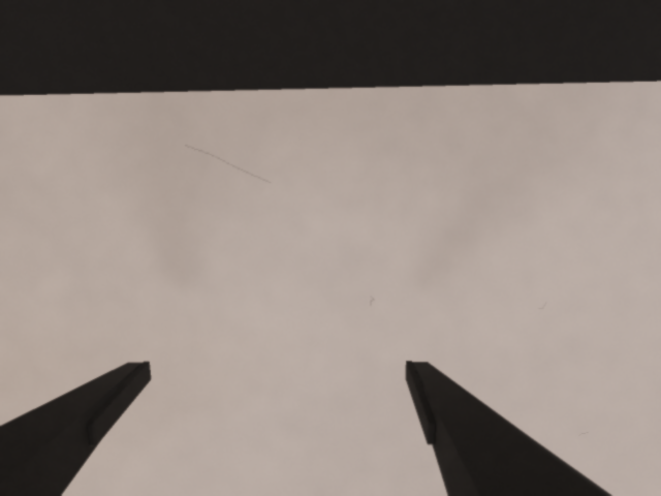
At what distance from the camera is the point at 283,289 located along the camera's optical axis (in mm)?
140

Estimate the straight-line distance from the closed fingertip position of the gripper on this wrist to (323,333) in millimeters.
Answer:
29

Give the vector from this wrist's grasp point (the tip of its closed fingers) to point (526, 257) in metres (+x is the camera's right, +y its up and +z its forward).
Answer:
(0.078, 0.031, 0.019)

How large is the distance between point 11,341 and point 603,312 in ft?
0.664

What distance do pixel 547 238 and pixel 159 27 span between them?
5.30 inches

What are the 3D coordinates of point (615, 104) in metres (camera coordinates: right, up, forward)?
(0.085, 0.043, 0.126)

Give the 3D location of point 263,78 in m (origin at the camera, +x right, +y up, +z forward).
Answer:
(-0.020, 0.050, 0.125)

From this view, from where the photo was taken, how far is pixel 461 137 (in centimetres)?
12.8

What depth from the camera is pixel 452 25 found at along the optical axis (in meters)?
0.121

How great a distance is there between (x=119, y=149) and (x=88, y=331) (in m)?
0.063

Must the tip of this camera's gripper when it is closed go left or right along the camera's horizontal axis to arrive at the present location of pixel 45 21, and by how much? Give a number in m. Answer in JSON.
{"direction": "left", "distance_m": 0.067}

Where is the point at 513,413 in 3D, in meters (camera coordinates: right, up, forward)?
(0.066, -0.060, 0.151)

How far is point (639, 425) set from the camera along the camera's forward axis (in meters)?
0.152

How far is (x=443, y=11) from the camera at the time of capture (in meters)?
0.120

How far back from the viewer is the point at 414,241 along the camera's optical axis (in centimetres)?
13.6

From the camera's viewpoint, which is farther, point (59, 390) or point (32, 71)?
point (59, 390)

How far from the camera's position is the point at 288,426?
0.153m

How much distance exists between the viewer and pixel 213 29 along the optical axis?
0.400 feet

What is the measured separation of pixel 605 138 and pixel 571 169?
1.3 centimetres

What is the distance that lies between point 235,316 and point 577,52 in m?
0.133

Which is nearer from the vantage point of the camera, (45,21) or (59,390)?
(45,21)

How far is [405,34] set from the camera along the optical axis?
122mm

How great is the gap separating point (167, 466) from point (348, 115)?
0.466ft
